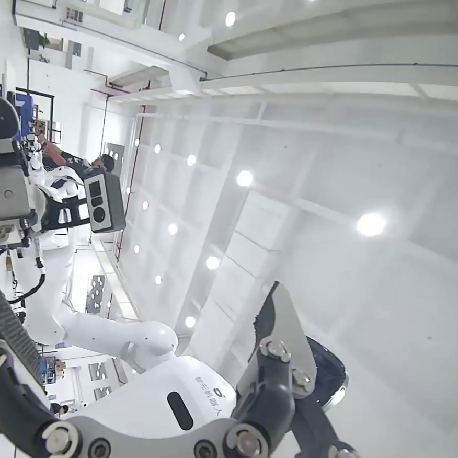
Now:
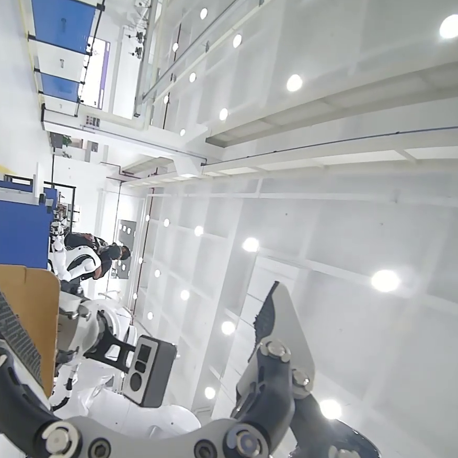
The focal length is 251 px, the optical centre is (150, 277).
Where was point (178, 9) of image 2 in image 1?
out of view
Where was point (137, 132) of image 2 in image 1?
[128, 32]
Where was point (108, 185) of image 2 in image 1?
[93, 100]
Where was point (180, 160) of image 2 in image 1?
[177, 71]
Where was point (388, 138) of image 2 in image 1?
[404, 69]
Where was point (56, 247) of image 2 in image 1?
[33, 165]
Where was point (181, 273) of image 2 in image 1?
[170, 206]
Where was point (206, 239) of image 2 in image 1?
[199, 169]
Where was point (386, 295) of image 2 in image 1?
[369, 238]
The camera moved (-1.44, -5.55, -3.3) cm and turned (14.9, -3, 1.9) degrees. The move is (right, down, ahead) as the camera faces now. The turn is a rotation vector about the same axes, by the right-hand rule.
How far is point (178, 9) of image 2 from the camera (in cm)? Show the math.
In image 1: out of view, so can't triangulate
Depth by eye: about 625.4 cm
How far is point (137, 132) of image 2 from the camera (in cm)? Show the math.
In image 1: (128, 32)
Lens distortion: too large to triangulate
Depth by eye: about 724.0 cm
